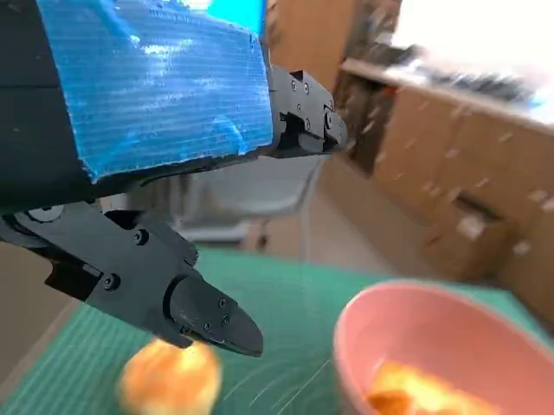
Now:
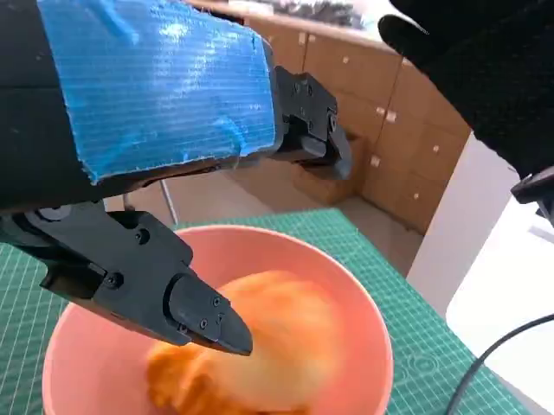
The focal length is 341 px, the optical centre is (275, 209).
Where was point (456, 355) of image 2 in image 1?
out of view
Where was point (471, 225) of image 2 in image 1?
out of view
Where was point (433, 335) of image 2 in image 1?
out of view
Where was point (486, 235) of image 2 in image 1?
out of view
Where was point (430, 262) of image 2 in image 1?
out of view
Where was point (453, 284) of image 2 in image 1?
out of view
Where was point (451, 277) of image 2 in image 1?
out of view
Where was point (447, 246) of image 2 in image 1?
out of view
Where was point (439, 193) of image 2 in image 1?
out of view
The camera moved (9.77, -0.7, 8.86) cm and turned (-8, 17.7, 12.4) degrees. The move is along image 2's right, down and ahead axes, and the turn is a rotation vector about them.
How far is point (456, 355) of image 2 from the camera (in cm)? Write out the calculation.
Same point in image 1: out of view, so can't triangulate
Estimated depth ≈ 32.2 cm
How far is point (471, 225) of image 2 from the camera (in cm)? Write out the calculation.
Same point in image 1: out of view, so can't triangulate
Estimated depth ≈ 95.7 cm
